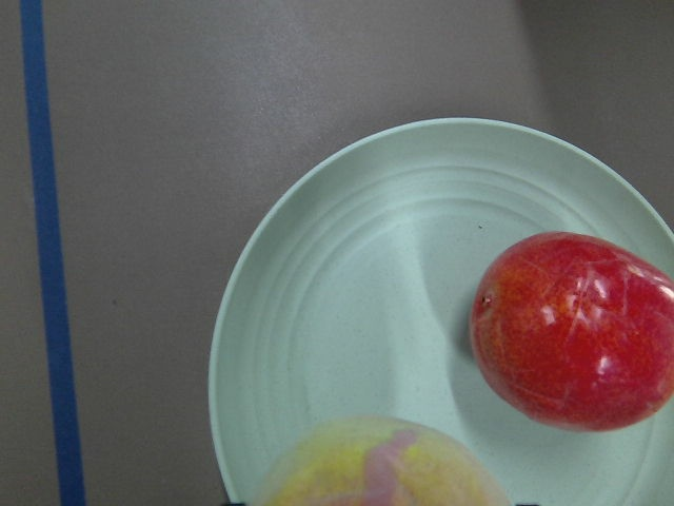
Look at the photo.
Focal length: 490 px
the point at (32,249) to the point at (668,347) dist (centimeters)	26.5
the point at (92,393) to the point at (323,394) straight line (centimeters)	10.5
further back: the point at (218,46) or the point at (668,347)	point at (218,46)
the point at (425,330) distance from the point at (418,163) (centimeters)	8.1
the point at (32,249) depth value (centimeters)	22.6
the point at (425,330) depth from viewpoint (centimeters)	23.5
